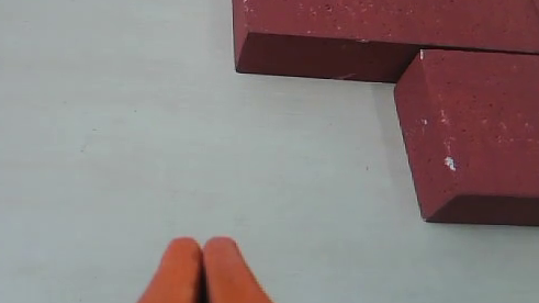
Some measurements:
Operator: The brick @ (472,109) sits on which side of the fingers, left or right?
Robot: right
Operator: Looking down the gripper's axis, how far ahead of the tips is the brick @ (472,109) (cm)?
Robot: about 26.0 centimeters
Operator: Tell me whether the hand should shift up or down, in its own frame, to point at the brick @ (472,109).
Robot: down
